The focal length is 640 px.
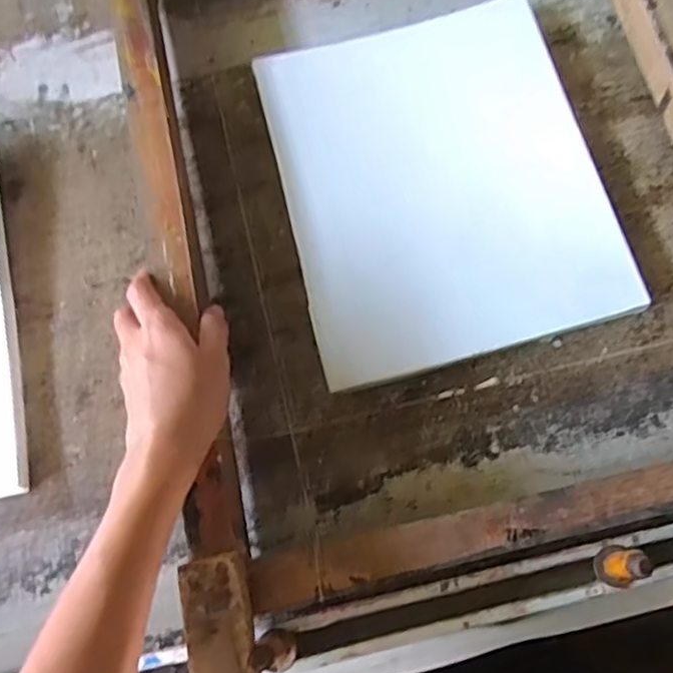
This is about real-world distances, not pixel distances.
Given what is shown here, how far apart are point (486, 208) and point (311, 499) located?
23.4 centimetres

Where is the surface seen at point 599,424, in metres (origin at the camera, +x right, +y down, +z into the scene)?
(0.171, 0.057, 0.399)

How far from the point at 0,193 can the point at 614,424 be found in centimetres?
46.4

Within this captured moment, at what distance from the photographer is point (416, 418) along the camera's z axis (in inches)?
16.27

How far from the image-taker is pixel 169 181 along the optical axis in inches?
17.15

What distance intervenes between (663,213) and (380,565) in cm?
32.0

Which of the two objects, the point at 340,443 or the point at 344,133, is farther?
the point at 344,133

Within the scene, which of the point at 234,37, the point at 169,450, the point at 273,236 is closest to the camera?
the point at 169,450

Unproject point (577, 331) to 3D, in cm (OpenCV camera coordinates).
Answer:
(16.4, -0.3, 42.3)

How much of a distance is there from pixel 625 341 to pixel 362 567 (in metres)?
0.23

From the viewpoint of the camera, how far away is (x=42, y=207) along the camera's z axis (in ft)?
1.62

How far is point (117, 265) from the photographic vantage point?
0.47 metres

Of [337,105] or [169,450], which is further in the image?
[337,105]

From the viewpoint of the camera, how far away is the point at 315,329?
425 mm

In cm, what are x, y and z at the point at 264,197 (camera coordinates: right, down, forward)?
(-5.1, -10.0, 47.4)

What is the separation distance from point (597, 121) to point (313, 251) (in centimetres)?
24.3

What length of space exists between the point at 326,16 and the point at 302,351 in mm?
291

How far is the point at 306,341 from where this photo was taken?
1.401 ft

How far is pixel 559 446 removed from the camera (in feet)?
1.30

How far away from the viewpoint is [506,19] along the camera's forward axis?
1.638ft

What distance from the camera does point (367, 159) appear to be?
0.48 metres

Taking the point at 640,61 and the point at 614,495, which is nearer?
the point at 614,495

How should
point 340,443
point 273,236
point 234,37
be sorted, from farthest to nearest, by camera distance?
point 234,37 → point 273,236 → point 340,443
